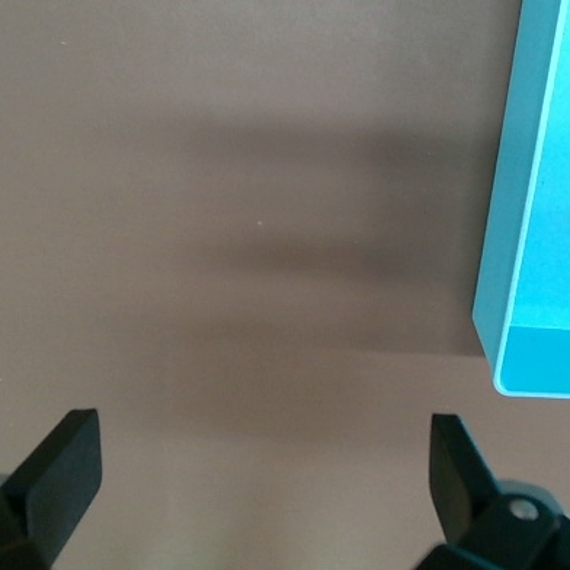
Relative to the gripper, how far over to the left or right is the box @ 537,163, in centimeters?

The lateral move that lines the hand up with the box @ 537,163 is 16.9 centimeters to the right.

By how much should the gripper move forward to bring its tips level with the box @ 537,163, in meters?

The axial distance from the jaws to the box @ 537,163 is 0.227 meters.

